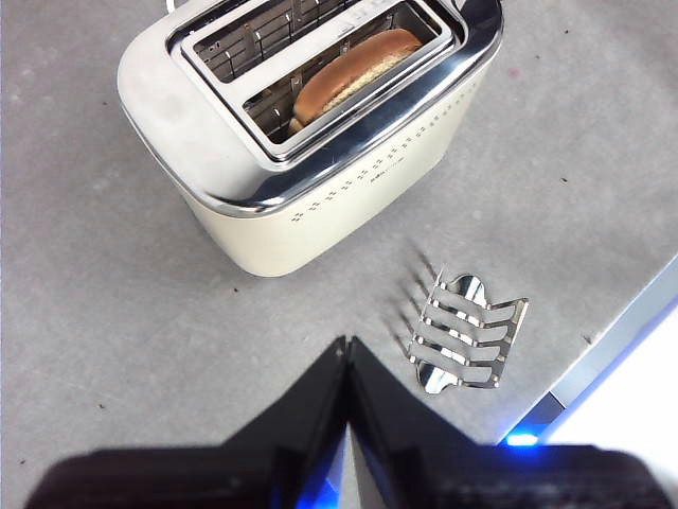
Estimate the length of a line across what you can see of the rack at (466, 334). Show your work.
Actual size ≈ 11.2 cm
Edge pixels: (436, 393), (484, 286)
Size in pixels = √((484 − 436)² + (393 − 286)²) = 117 px
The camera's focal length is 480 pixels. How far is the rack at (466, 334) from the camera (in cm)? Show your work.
Depth = focal length × actual size / size in pixels = 480 × 11.2 / 117 = 45.9 cm
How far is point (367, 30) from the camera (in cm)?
32.7
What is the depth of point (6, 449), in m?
0.40
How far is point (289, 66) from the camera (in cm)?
31.1
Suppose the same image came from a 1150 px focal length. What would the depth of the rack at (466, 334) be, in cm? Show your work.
Depth = focal length × actual size / size in pixels = 1150 × 11.2 / 117 = 110.1 cm
